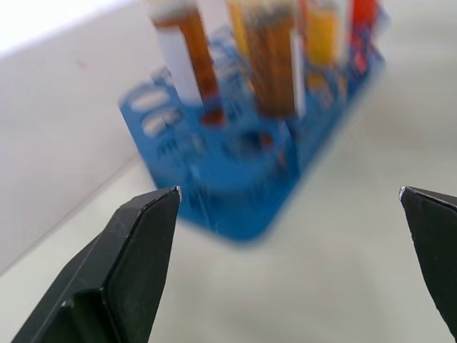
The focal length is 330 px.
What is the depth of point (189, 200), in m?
0.182
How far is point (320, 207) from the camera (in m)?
0.199
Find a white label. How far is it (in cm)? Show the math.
Location: (174, 45)
Edge pixels: (168, 29), (190, 104)
Apparent size = √((190 − 168)² + (104 − 29)²) = 78 px
True size ≈ 4.7 cm
Distance from the camera = focal length × true size / apparent size = 330 × 4.7 / 78 = 19.9 cm
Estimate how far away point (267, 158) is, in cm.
16.8
